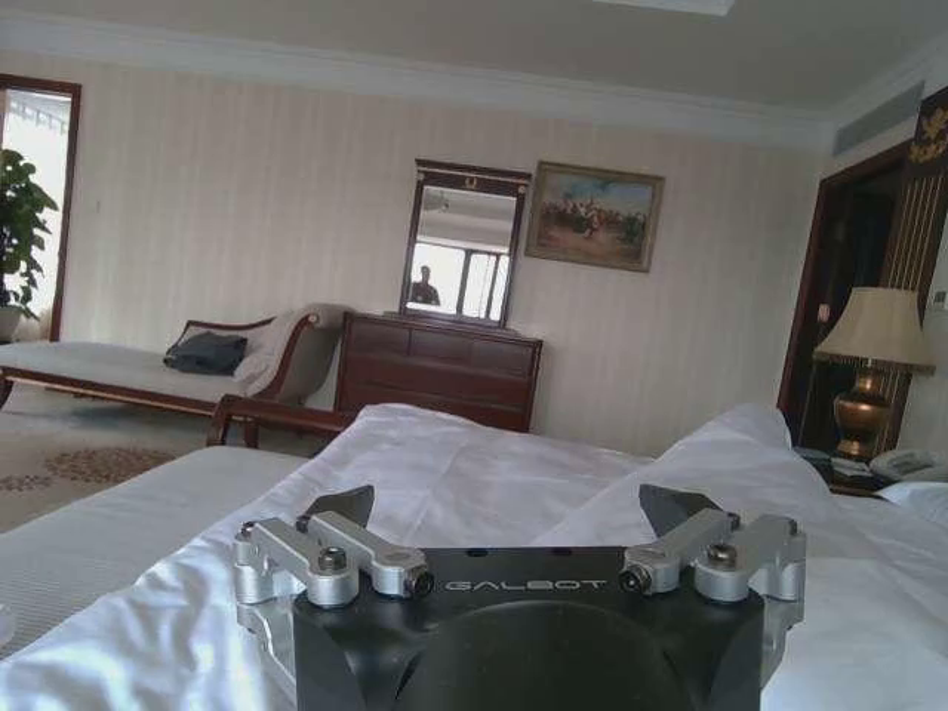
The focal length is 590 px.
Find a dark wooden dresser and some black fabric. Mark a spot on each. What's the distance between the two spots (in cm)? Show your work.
Dark wooden dresser: at (476, 374), depth ≈ 335.6 cm
Black fabric: at (209, 354), depth ≈ 335.1 cm
Gap in the image plane ≈ 154.1 cm
Depth gap = 335.6 - 335.1 = 0.5 cm
Total distance = √(gap in the image plane² + depth gap²) = √(154.1² + 0.5²) = 154.1 cm
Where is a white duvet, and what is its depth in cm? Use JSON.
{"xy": [159, 645], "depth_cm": 55.2}
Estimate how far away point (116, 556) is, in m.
1.049
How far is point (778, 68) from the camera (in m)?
3.093
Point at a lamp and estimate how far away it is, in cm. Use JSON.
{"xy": [877, 336], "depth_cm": 231.6}
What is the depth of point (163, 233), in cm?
391.2
